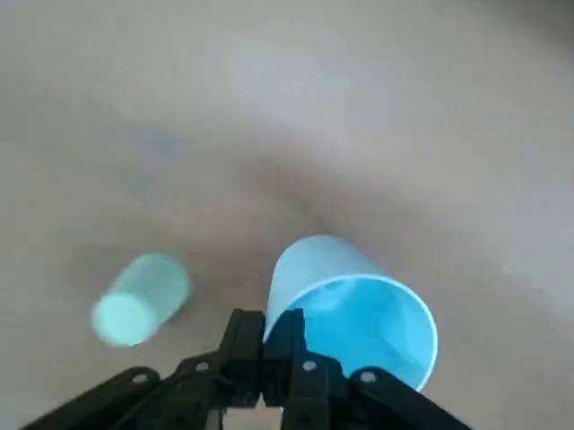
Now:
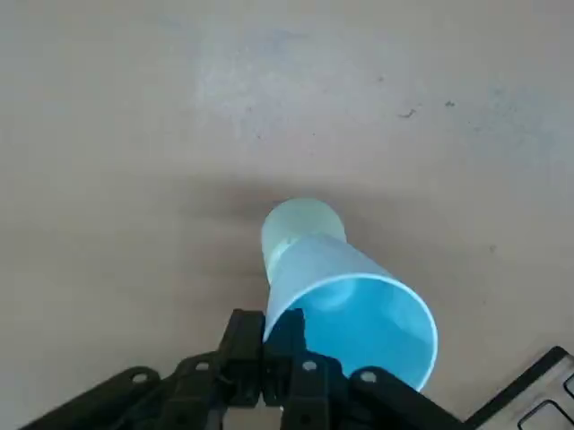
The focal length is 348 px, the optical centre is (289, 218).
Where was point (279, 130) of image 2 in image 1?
[154, 204]
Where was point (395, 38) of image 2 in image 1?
[254, 165]
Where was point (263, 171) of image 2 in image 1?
[136, 229]
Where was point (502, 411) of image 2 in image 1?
out of view
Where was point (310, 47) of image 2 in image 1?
[189, 153]
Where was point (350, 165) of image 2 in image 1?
[201, 244]
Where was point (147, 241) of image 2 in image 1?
[38, 253]
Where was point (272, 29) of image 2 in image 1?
[163, 132]
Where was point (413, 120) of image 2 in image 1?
[255, 226]
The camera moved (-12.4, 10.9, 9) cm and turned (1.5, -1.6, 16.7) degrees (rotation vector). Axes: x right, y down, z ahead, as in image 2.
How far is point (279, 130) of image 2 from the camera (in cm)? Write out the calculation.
In image 1: (154, 204)
Lens distortion: small
With the camera's turn undone = (154, 204) rotated by (-1.5, 1.6, -16.7) degrees = (168, 251)
Disparity in y = 251 - 130 = 121 px
Pixels from centre = 251 - 218 = 33 px
Depth = (focal length * move down - pixels from centre * move ahead) / disparity = (348 * 10.9 - 33 * 9) / 121 = (3793.2 - 297) / 121 = 3496.2 / 121 = 28.9 cm
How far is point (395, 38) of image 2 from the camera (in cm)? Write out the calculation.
In image 1: (254, 165)
Lens distortion: small
With the camera's turn undone = (254, 165) rotated by (-1.5, 1.6, -16.7) degrees = (251, 185)
Disparity in y = 185 - 38 = 147 px
Pixels from centre = 185 - 218 = -33 px
Depth = (focal length * move down - pixels from centre * move ahead) / disparity = (348 * 10.9 - (-33) * 9) / 147 = (3793.2 - (-297)) / 147 = 4090.2 / 147 = 27.8 cm
